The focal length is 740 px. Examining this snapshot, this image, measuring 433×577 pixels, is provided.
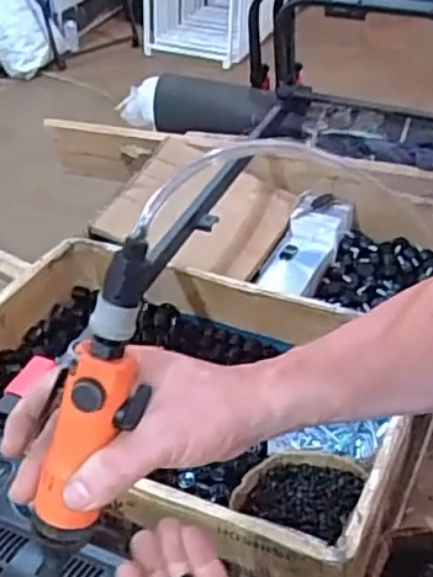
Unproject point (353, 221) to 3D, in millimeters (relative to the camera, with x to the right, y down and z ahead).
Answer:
(222, -109, 1198)

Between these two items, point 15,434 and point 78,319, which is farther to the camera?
point 78,319

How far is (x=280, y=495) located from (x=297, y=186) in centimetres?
59.1

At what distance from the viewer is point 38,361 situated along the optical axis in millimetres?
734

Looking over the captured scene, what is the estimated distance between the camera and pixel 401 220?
3.885ft

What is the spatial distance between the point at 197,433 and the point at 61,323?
2.051ft

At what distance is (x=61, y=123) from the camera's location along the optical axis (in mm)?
1352

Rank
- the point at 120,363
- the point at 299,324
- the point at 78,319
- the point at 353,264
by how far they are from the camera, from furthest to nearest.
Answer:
the point at 353,264 → the point at 78,319 → the point at 299,324 → the point at 120,363

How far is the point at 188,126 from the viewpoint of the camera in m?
1.382

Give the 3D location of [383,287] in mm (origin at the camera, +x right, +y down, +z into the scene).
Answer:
(259, -1, 1148)

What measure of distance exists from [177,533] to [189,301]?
0.511 meters

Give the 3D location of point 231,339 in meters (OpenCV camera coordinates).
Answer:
(0.020, 0.070, 1.002)

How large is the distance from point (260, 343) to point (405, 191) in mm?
378

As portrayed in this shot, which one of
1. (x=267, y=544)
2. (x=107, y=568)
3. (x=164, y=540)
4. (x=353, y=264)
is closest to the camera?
(x=164, y=540)

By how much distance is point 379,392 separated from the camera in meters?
0.477

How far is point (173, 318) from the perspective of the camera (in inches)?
39.66

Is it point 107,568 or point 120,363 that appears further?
point 107,568

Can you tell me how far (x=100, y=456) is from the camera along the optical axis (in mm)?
425

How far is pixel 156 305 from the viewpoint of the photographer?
1050 mm

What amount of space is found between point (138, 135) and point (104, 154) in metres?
0.105

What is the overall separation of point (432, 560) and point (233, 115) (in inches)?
33.93

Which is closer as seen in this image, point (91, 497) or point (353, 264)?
point (91, 497)

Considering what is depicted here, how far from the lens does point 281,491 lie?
844 millimetres
